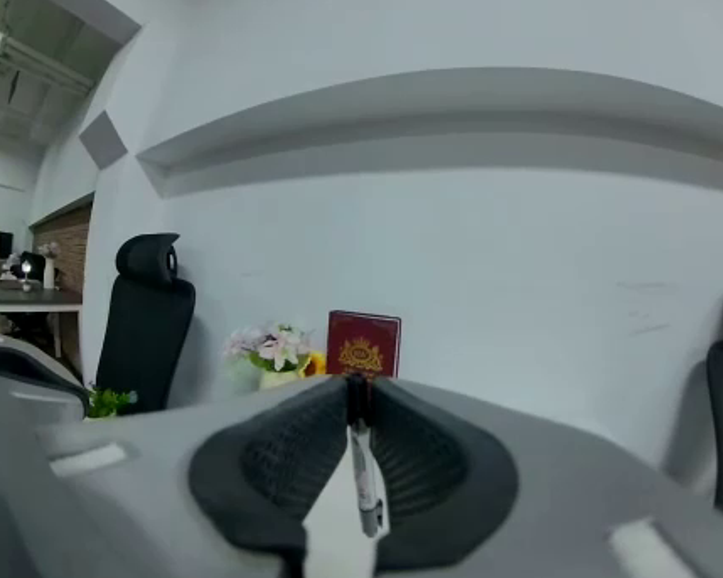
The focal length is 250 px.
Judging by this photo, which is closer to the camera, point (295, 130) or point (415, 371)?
point (415, 371)

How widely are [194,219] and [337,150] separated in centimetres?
57.6

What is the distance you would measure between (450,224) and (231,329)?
69.1 centimetres

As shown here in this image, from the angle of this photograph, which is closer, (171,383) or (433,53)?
(433,53)

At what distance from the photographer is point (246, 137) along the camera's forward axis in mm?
666

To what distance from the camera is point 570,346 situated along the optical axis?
47.9 cm

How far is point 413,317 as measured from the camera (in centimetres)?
58.1

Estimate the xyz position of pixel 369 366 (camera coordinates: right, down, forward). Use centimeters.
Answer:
(1.7, 15.9, 52.0)

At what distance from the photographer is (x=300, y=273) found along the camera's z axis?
0.66m

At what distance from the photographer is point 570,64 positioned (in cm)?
29.6

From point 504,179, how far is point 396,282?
1.140ft

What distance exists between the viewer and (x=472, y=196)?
52.5 centimetres

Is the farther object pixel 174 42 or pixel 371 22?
pixel 174 42

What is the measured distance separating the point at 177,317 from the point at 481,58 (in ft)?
3.13

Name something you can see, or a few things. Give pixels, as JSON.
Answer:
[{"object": "pen", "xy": [361, 476]}]

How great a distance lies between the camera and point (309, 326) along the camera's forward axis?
661 mm

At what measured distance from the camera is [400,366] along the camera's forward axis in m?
0.59

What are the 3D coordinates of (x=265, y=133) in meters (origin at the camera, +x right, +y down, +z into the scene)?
(-0.294, -0.460, 0.651)
